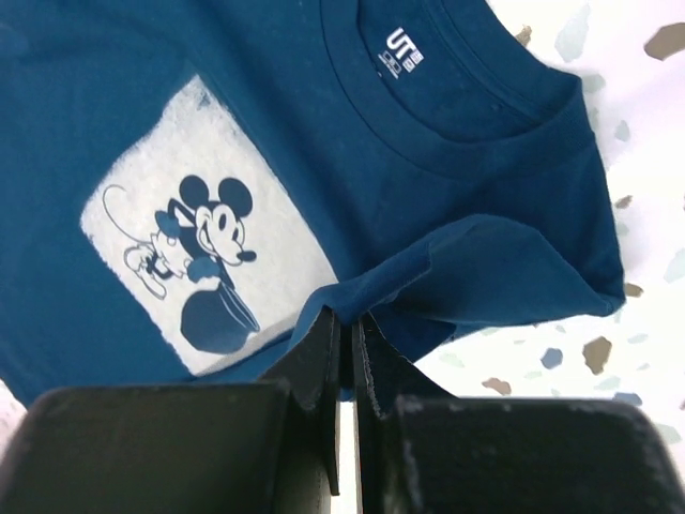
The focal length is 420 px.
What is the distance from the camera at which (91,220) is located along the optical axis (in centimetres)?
34.6

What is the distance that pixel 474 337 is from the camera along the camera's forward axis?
27.7 centimetres

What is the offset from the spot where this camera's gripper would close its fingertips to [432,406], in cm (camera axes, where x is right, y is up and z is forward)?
(0.8, 0.7, -11.7)

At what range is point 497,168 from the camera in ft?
0.76

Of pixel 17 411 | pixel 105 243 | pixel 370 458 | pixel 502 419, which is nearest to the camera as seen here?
pixel 502 419

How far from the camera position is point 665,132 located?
0.20m

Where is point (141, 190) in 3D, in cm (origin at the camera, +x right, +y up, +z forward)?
(-15.9, 5.6, 31.8)

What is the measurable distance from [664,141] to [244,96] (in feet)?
0.76

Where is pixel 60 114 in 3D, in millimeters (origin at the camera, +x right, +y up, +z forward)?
(-221, 114, 316)

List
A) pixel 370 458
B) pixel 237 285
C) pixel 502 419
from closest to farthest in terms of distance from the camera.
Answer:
pixel 502 419 → pixel 370 458 → pixel 237 285

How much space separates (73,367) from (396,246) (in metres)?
0.37

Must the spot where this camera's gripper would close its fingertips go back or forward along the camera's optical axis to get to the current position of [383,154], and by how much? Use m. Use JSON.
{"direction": "forward", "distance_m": 0.101}

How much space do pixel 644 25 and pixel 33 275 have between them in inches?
19.54

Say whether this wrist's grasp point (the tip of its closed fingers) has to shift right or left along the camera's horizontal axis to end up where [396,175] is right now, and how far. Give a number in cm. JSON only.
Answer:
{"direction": "right", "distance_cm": 2.9}

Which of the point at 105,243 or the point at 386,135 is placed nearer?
the point at 386,135

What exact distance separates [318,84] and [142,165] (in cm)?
15.2

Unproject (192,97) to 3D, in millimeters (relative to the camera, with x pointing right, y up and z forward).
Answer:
(-106, 110, 278)

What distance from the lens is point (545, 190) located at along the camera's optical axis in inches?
8.92

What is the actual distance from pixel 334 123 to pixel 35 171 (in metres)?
0.27

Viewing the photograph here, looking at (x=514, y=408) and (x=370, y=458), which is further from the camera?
(x=370, y=458)

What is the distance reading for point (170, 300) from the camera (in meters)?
0.35

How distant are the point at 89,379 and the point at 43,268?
122mm

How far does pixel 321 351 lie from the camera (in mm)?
98

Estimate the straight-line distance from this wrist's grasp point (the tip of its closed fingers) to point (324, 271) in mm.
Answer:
146

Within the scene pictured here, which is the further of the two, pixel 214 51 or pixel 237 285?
pixel 237 285

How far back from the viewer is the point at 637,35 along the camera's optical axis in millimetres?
195

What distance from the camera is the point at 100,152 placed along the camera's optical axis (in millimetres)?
318
